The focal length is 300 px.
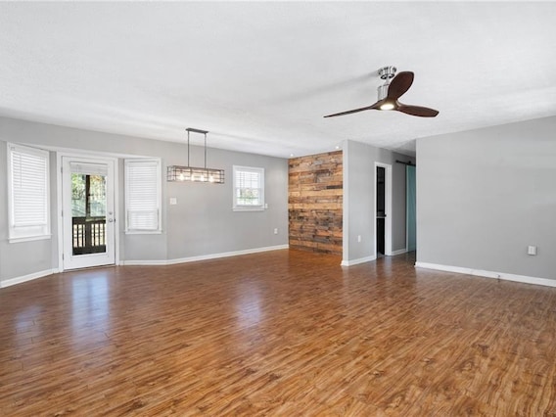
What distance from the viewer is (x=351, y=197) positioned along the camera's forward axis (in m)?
6.00

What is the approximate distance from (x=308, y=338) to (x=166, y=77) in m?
2.88

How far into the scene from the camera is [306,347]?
2.58 m

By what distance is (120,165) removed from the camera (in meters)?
6.04

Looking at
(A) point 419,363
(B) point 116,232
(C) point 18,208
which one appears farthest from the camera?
(B) point 116,232

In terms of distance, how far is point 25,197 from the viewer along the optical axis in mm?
4828

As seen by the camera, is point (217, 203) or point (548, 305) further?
point (217, 203)

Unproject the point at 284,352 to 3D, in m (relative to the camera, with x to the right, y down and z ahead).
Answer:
(0.05, 1.19, 2.48)

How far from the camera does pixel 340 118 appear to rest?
450 cm

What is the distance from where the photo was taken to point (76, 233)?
221 inches

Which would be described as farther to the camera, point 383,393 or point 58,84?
point 58,84

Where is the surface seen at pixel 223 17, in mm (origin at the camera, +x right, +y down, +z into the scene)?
(-368, -1301, 2056)

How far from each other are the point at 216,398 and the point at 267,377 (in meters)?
0.39

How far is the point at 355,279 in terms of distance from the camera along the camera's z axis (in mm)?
4886

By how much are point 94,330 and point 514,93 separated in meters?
5.21

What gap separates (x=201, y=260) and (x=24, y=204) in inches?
124

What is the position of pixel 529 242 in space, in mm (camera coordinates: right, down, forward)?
(3855, 518, 4577)

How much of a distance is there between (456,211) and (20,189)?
7214 millimetres

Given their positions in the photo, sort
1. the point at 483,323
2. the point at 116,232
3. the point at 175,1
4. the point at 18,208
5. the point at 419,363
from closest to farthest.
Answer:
the point at 175,1 → the point at 419,363 → the point at 483,323 → the point at 18,208 → the point at 116,232

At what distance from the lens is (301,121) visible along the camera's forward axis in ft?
15.2

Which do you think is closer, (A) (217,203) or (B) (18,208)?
(B) (18,208)

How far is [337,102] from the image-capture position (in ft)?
12.3

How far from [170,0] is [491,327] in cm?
388
